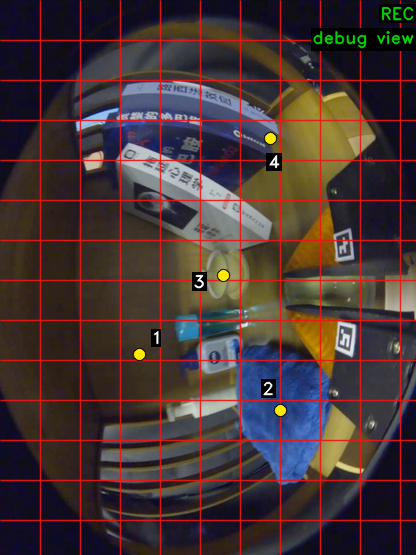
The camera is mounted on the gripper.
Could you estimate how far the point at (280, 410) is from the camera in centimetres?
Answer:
15.9 cm
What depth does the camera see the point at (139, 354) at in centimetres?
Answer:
33.4 cm
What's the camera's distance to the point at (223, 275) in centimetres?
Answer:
29.1 cm
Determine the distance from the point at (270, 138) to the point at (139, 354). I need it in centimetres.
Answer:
46.8 cm
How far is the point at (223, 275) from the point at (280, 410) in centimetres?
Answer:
21.1 cm
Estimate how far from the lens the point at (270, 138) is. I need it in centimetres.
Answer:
21.8 cm
